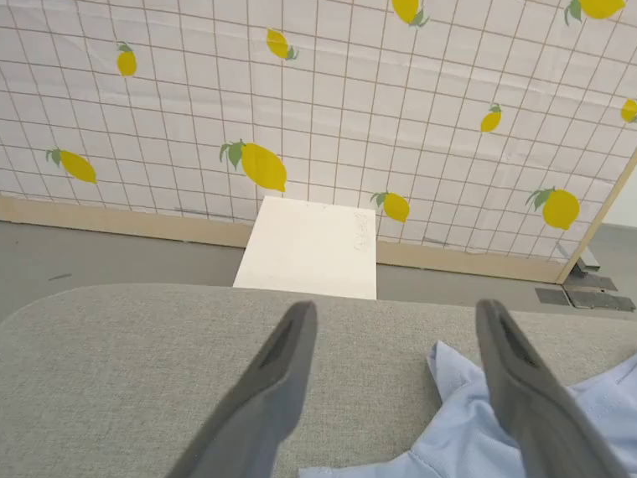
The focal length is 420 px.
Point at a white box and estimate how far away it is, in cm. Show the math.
Pixel: (309, 248)
Opposite edges: (249, 240), (376, 252)
Size in pixels = √((376 − 249)² + (252 − 240)²) = 128 px
Actual size ≈ 20.7 cm
Depth = focal length × actual size ÷ size in pixels = 420 × 20.7 ÷ 128 = 67.9 cm
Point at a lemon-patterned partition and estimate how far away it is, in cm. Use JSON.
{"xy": [314, 106], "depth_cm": 64.4}
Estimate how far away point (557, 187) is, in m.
0.748
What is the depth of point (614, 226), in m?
1.019
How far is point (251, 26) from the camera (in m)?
0.566
